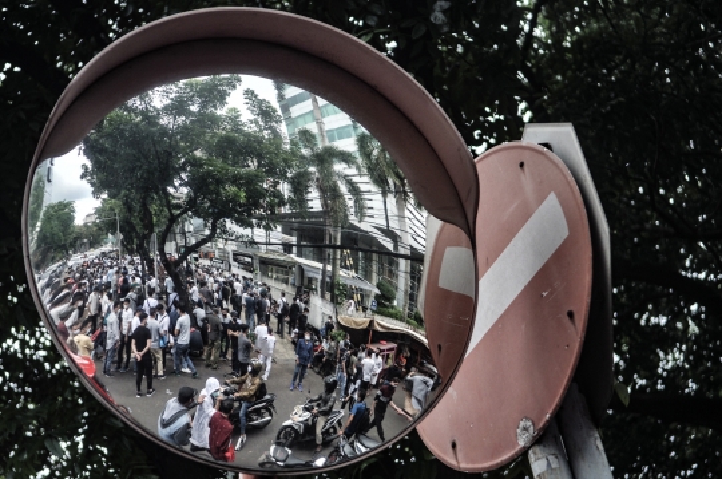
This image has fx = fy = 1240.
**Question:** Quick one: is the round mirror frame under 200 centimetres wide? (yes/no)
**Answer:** Yes

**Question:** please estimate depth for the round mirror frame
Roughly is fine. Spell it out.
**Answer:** Two hundred sixteen centimetres

